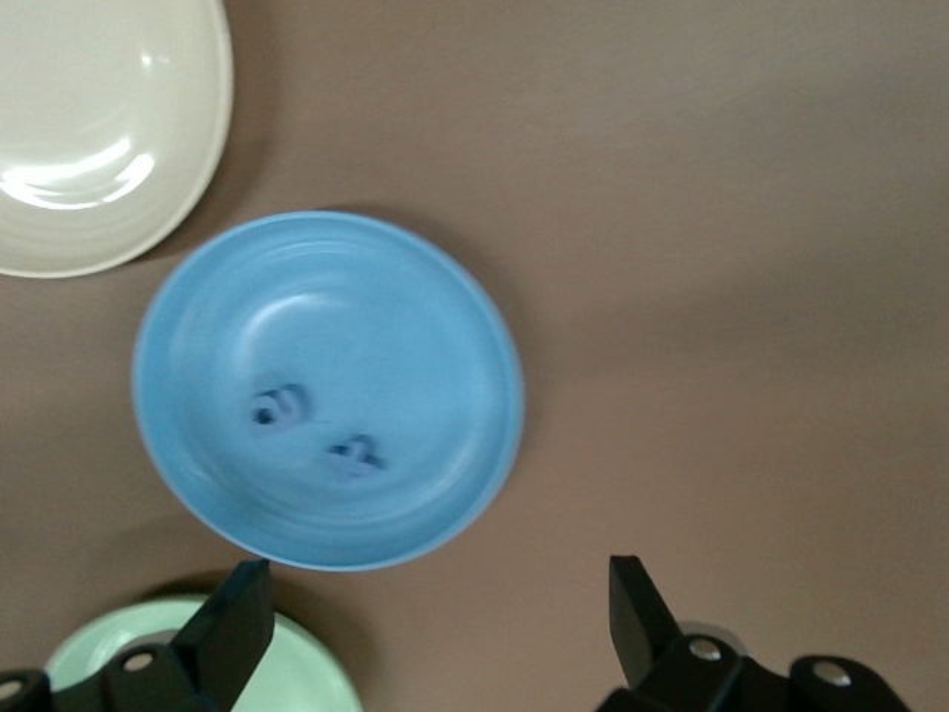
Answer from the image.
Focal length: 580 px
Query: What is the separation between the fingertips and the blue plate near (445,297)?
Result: 0.16 m
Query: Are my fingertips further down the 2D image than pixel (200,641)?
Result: no
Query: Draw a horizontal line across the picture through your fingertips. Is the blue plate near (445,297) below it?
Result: no
